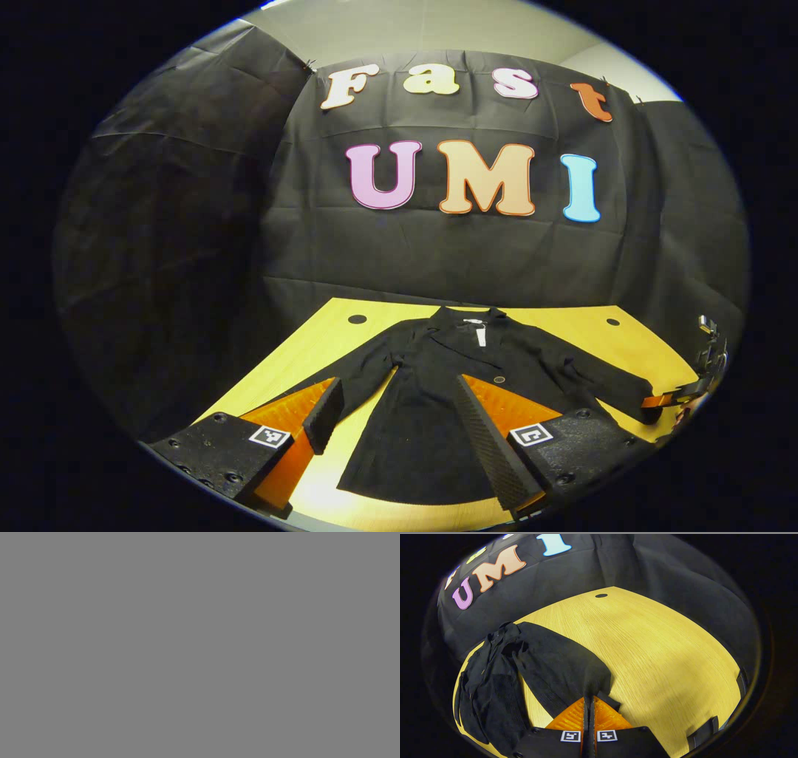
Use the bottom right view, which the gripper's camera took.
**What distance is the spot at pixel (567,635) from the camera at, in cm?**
I'd estimate 26.6 cm.

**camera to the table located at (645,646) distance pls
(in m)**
0.197 m.

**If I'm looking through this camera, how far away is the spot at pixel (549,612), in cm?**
43.1 cm, roughly.

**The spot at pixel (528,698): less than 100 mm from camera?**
No

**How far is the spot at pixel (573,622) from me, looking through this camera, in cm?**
About 31.3 cm.

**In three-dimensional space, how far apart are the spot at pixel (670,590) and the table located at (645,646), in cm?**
~64.5 cm

